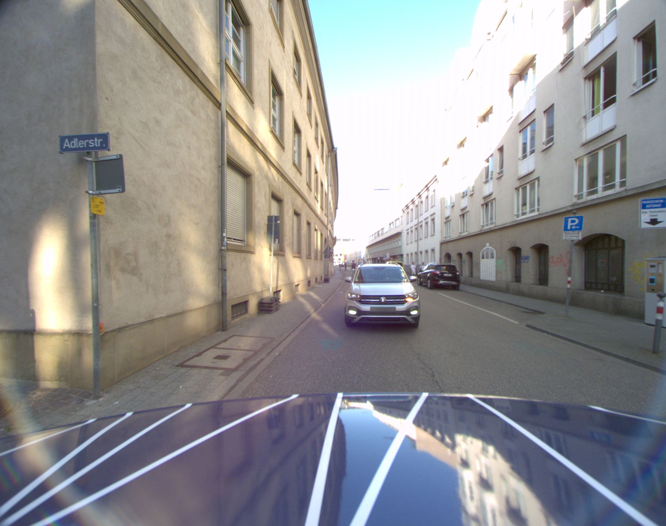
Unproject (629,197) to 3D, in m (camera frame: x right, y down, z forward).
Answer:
(8.17, -1.79, 6.69)

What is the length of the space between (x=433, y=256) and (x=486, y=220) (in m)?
10.9

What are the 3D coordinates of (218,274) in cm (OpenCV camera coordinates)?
(-246, 25, 551)

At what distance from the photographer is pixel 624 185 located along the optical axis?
693 cm

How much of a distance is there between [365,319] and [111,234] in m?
4.43

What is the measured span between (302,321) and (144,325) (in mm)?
4098

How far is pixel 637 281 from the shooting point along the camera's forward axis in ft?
21.5

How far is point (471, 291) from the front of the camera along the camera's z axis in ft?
48.9

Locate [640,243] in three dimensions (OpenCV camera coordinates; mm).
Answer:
(7853, -494, 6172)

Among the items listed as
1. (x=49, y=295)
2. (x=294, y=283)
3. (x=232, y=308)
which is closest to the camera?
(x=49, y=295)

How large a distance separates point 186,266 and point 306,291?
31.9ft

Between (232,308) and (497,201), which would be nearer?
(232,308)

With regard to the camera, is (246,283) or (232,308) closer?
(232,308)

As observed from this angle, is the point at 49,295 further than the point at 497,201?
No

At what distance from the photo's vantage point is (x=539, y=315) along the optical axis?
329 inches

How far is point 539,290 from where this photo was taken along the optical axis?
1029 centimetres

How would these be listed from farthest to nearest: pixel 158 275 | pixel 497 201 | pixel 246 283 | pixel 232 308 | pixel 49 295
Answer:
1. pixel 497 201
2. pixel 246 283
3. pixel 232 308
4. pixel 158 275
5. pixel 49 295

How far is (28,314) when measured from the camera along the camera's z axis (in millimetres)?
3147

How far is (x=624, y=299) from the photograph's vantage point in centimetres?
699

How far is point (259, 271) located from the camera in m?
7.85

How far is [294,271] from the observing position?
1172 centimetres

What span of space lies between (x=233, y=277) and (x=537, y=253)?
12.4 meters

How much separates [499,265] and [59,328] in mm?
15971
